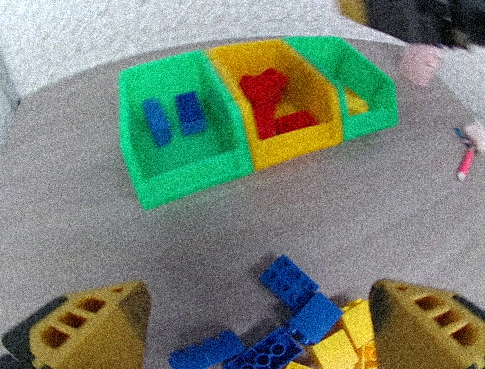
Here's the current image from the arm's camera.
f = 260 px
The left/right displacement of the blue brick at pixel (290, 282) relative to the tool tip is 3.1 cm right.
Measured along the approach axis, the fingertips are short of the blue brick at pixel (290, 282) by 8.7 cm.
